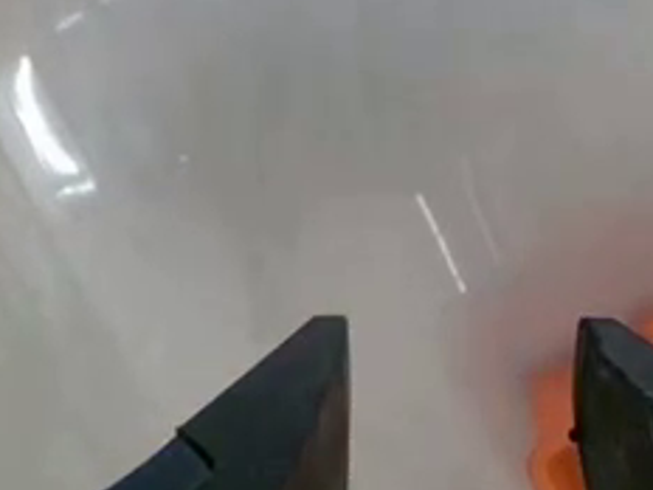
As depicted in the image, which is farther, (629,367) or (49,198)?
(49,198)

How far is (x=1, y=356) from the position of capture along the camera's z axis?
0.839 feet

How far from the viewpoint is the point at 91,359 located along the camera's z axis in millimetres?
258

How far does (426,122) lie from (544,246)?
0.164 ft

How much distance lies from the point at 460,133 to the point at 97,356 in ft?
0.38

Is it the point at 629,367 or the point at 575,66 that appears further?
the point at 575,66

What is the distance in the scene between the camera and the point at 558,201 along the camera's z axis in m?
0.26

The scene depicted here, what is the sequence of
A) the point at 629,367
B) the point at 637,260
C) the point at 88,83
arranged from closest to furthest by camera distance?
the point at 629,367
the point at 88,83
the point at 637,260

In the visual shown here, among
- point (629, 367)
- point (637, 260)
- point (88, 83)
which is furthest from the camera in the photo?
point (637, 260)

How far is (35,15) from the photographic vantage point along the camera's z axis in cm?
23.7

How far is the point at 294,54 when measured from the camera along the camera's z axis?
244 mm

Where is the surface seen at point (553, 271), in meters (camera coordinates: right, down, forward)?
(0.066, 0.008, 0.262)

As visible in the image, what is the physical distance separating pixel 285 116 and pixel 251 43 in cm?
2.1

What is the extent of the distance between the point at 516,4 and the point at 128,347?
0.14 metres

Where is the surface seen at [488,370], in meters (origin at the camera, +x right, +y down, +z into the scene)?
(0.048, 0.036, 0.267)

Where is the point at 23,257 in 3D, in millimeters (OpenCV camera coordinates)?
(-80, 3, 250)

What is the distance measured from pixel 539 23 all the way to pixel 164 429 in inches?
6.05

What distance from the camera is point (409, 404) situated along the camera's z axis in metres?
0.27

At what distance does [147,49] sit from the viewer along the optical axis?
24.1 cm

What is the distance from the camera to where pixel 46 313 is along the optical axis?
254 mm

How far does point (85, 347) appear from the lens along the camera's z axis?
0.843 feet

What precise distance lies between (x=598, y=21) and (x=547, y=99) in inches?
1.02

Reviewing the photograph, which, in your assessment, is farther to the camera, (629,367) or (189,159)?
(189,159)
